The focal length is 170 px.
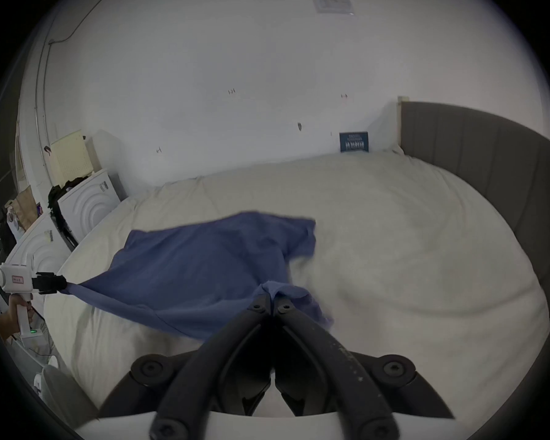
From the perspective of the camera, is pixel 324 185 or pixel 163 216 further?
pixel 163 216

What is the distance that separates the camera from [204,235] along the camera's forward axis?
40.0 centimetres

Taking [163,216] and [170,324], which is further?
[163,216]

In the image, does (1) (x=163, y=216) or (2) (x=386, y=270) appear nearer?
(2) (x=386, y=270)

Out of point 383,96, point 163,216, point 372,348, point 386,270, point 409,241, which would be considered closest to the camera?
point 372,348

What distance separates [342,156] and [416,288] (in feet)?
2.446

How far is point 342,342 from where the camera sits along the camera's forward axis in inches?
7.08

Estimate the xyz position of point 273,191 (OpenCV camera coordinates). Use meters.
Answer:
(-0.006, -0.098, 0.584)

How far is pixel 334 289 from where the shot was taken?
0.248 meters

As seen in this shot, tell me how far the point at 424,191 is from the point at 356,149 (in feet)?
1.990

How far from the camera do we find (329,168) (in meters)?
0.674

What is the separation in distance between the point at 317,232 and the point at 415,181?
410 millimetres

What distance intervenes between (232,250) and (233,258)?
0.024 meters

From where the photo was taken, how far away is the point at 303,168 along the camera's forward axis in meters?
0.731

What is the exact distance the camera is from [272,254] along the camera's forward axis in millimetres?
319

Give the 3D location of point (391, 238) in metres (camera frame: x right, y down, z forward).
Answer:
(0.234, 0.037, 0.297)

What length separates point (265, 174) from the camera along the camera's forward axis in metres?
0.755

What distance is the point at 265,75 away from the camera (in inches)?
28.49

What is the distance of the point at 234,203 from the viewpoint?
56.5cm

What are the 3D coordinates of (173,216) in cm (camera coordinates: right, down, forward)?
(-37.9, -1.2, 58.0)

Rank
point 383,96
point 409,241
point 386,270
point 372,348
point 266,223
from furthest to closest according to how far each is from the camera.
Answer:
1. point 383,96
2. point 266,223
3. point 409,241
4. point 386,270
5. point 372,348

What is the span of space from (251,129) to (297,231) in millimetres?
791

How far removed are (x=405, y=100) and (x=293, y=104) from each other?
0.622m
